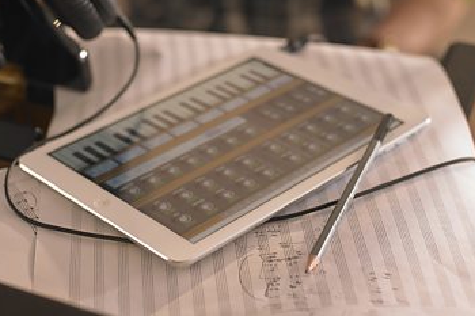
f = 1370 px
Is the black cable near [274, 219] less than 400 millimeters from the camera? Answer: nope
Let me know the depth of the white tablet near [216, 152]. Give it in mm. Answer: 894 millimeters
Determine whether the spot at pixel [8, 111] is positioned at a distance of less than 2000 millimeters from the camera. Answer: yep
How much distance separates the camera from the spot at pixel [354, 60], in mm? Answer: 1040 millimeters
Work out how far the spot at pixel [73, 110] is from the camera's viewpoint. Give it in mm. Answer: 965 millimeters
how far away is the spot at pixel [420, 216] from the camera in this shot
Give it in mm. Answer: 857 millimeters
What distance separates the white tablet near [216, 152] from the black cable near [274, 219], in mm? Answer: 69 millimeters
